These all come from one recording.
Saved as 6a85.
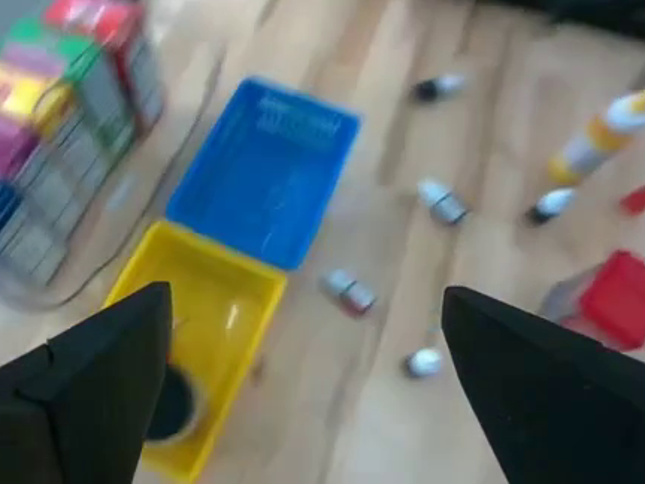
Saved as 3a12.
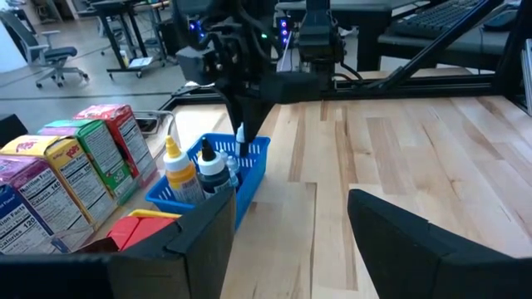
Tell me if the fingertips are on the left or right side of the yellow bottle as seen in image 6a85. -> left
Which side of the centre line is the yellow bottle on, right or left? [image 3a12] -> left
